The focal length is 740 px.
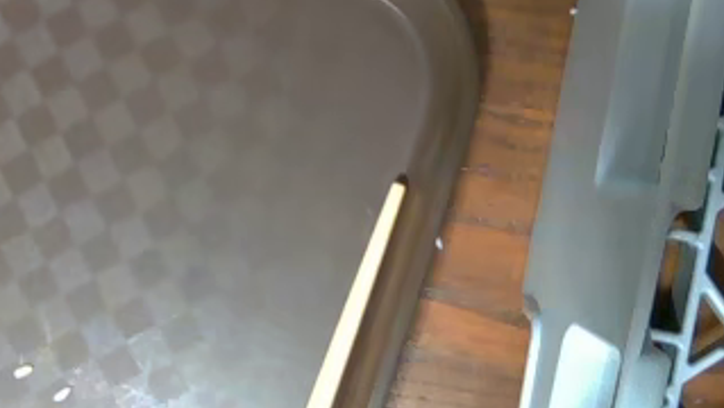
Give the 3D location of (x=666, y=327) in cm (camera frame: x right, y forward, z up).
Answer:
(5.9, 14.3, -2.4)

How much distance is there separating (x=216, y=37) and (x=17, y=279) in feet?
0.35

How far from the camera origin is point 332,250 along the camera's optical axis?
24.3cm

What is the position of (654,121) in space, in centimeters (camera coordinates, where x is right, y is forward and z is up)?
(6.0, 15.2, 1.7)

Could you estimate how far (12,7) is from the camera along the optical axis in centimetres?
25.1

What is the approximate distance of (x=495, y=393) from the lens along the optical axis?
24.1 cm

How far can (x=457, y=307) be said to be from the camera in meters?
0.24

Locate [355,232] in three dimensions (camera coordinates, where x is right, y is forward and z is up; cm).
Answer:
(-0.2, 24.2, -0.9)

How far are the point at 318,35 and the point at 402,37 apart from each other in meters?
0.03

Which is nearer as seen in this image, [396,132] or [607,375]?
[607,375]

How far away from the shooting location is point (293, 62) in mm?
244

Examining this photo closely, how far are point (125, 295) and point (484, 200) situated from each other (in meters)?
0.12

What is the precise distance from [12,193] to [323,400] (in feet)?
0.42

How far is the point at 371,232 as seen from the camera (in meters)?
0.24

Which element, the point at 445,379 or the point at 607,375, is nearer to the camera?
the point at 607,375

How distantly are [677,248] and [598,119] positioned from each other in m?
0.05

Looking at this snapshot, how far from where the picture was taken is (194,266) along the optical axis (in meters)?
0.25

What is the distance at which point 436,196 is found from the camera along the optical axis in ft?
0.79

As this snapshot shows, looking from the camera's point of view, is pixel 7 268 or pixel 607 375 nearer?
pixel 607 375

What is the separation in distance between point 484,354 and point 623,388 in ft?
0.34

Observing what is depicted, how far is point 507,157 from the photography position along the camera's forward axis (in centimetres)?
24.1
